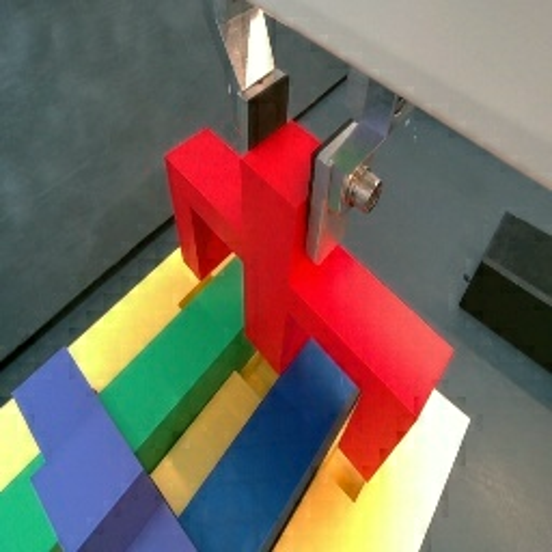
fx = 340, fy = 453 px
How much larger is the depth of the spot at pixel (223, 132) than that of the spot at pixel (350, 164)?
30.9 centimeters

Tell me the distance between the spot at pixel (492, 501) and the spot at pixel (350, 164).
23.6 centimeters

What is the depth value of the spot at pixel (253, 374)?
25.5 centimeters

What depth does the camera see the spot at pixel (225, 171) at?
17.9 centimeters

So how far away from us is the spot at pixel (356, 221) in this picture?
38.2 centimeters

